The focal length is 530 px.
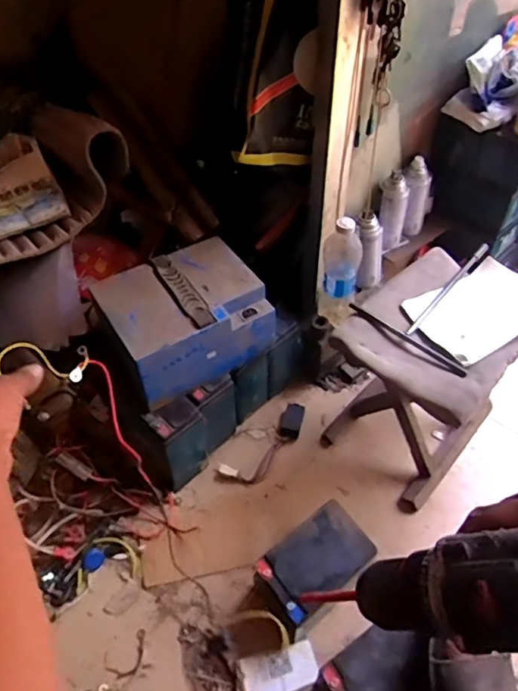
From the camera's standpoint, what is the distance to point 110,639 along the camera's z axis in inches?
32.34

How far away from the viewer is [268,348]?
909 mm

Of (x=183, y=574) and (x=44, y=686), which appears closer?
(x=44, y=686)

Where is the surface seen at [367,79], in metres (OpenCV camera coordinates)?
(0.165, -0.405, 0.763)

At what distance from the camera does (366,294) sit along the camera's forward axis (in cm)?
108.8

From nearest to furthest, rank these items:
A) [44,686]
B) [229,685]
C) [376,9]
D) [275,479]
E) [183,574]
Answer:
1. [44,686]
2. [376,9]
3. [229,685]
4. [183,574]
5. [275,479]

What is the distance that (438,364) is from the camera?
2.481 feet

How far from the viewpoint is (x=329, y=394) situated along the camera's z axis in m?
1.069

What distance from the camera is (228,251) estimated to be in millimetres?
900

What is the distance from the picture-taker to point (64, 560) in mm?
871

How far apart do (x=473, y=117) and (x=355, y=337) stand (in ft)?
1.857

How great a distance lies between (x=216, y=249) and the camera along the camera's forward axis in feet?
2.947

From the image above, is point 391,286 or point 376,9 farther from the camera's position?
point 391,286

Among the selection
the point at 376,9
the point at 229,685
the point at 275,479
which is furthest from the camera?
the point at 275,479

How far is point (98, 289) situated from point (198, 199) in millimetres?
243

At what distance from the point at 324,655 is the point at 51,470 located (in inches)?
19.26

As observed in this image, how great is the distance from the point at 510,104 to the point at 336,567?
0.920 m

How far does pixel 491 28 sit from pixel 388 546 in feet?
3.377

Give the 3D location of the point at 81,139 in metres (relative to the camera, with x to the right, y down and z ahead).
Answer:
(-0.280, -0.330, 0.840)

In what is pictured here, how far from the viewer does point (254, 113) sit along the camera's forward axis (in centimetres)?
76.8

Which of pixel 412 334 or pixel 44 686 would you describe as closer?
pixel 44 686

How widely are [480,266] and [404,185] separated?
23.4 cm

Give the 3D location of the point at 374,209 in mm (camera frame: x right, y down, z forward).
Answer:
(224, -265, 995)
